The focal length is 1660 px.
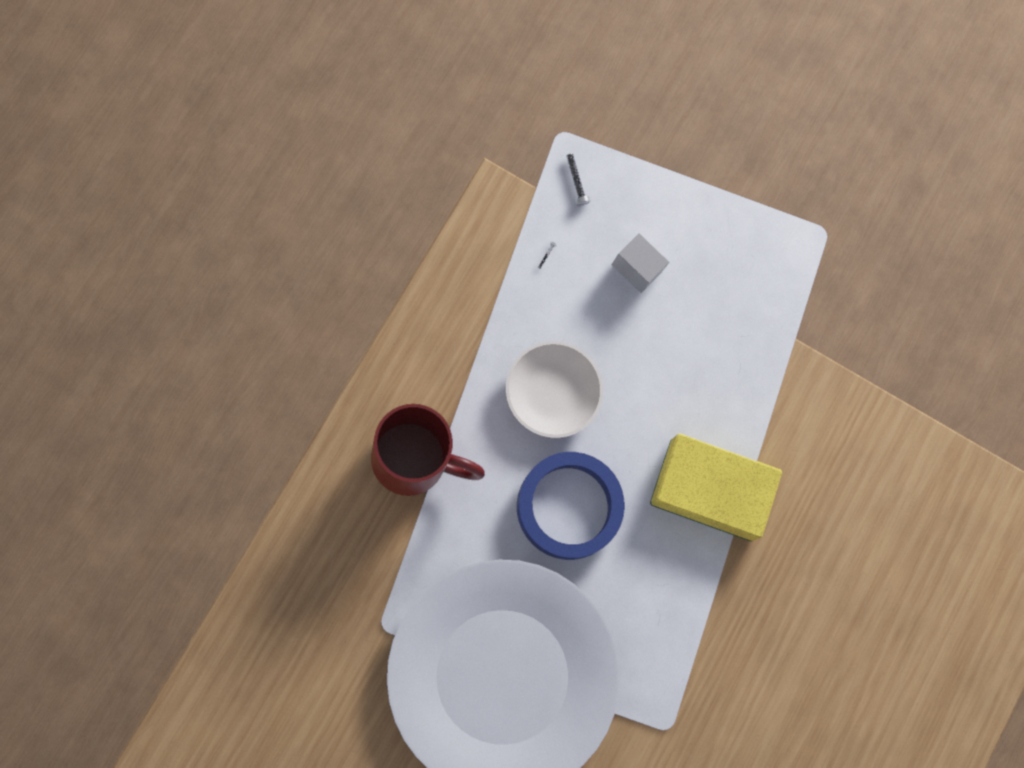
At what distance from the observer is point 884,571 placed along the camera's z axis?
1.628 metres

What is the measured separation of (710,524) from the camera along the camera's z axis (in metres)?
1.601

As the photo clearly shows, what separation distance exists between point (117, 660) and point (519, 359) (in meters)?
1.067

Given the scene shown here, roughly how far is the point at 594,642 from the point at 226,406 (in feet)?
3.508

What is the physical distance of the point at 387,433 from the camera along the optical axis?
159.4cm

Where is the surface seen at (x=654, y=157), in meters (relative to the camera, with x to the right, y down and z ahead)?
(0.226, -0.359, 2.636)

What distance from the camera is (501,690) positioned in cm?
155.9

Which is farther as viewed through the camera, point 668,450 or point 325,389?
point 325,389

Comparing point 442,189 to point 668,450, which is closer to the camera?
point 668,450

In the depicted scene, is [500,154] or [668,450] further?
[500,154]

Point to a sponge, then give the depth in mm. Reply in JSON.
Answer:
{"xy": [716, 487], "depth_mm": 1589}

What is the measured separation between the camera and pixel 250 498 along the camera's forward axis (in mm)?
2462

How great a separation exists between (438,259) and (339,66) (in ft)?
3.469

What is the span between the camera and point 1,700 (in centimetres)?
236.8

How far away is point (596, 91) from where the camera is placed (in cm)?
264.7

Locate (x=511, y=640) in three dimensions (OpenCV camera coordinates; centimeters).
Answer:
(0.0, 24.2, 156.9)

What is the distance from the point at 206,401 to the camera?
2483mm

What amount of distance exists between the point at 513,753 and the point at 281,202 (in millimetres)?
1239
